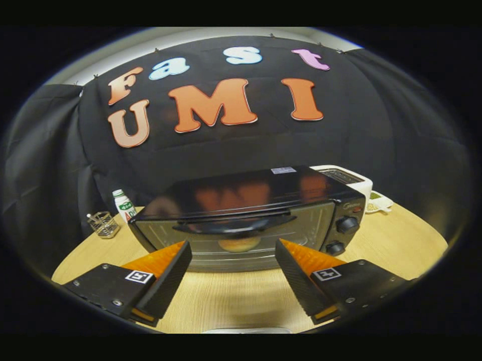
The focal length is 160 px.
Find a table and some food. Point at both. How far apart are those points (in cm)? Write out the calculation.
Table: at (228, 300), depth: about 21.9 cm
Food: at (238, 244), depth: about 23.1 cm
Difference in the image plane: about 12.9 cm
Depth difference = 23.1 - 21.9 = 1.2 cm
Total distance = sqrt(difference in the image plane^2 + depth difference^2) = sqrt(12.9^2 + 1.2^2) = 13.0 cm
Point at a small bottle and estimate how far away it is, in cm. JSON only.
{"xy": [124, 204], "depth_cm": 45.8}
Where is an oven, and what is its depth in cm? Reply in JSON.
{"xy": [253, 215], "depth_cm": 18.7}
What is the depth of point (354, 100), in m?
0.58
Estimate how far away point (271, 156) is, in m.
0.78
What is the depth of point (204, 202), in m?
0.24
